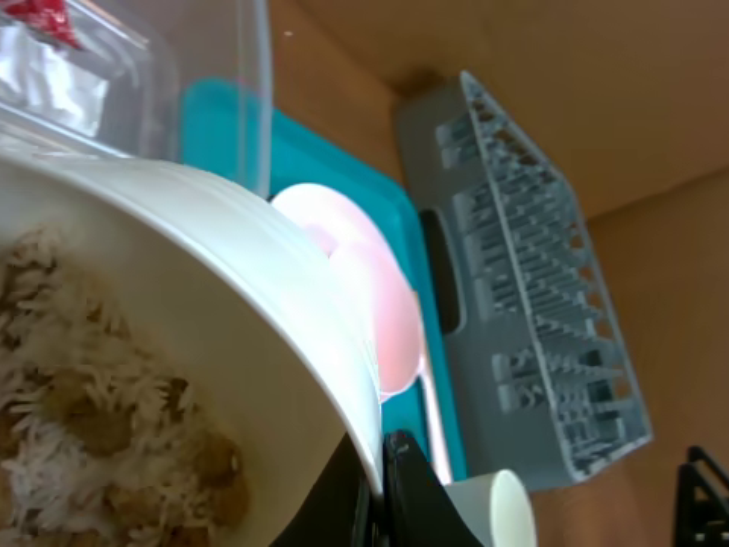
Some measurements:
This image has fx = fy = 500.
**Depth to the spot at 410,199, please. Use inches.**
23.7

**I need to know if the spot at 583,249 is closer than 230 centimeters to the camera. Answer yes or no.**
yes

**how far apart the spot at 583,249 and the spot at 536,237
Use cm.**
26.6

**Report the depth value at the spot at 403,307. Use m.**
0.437

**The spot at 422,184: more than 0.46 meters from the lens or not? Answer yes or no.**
yes

